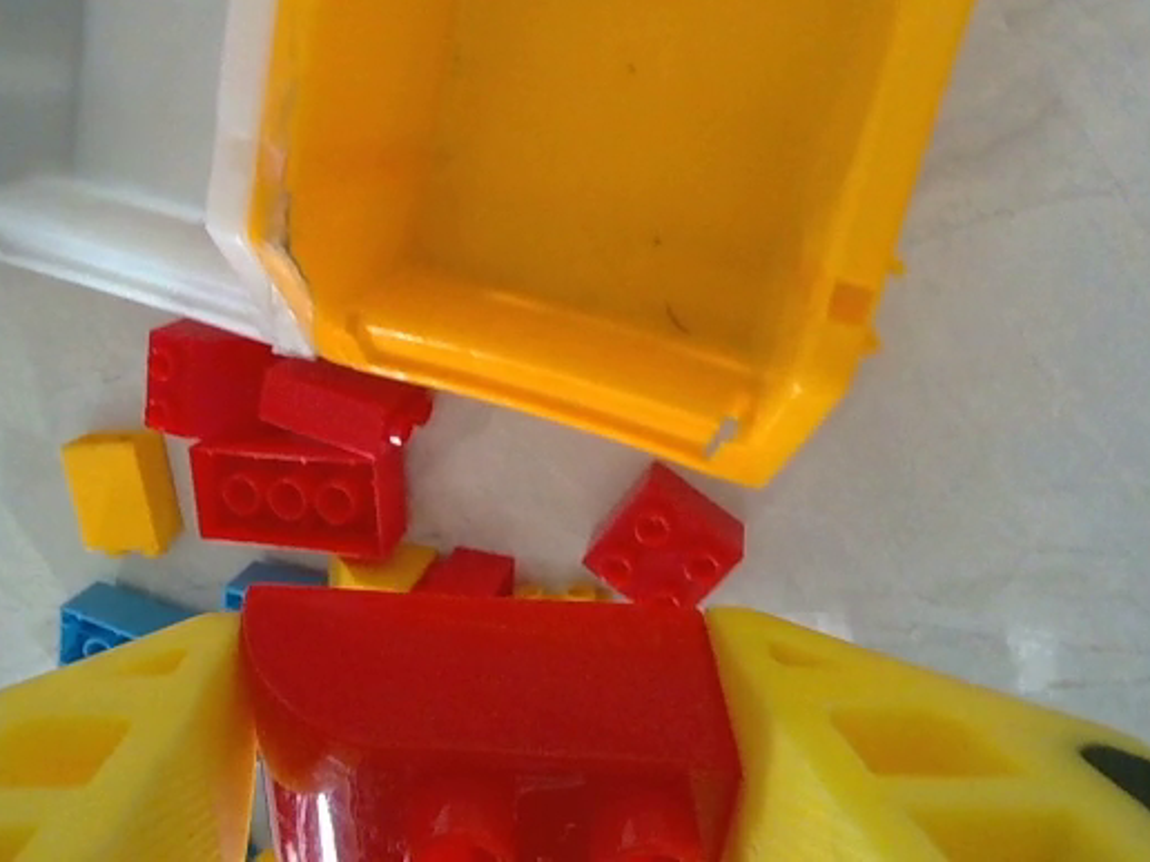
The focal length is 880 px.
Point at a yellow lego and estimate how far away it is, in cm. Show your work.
Position in the image: (117, 471)
Endpoints: (109, 432), (135, 552)
Size in pixels = sqrt((135 - 109)^2 + (552 - 432)^2) = 123 px
Real size ≈ 4.2 cm
Depth = focal length * real size / size in pixels = 880 * 4.2 / 123 = 30.0 cm
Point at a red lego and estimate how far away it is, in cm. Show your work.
Position in the image: (665, 549)
Endpoints: (617, 508), (715, 586)
Size in pixels = sqrt((715 - 617)^2 + (586 - 508)^2) = 125 px
Real size ≈ 3.2 cm
Depth = focal length * real size / size in pixels = 880 * 3.2 / 125 = 22.5 cm
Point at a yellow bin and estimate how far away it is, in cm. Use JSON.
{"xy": [616, 47], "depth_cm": 22.4}
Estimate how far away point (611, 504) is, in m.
0.256
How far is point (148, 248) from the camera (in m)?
0.239
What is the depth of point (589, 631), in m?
0.085
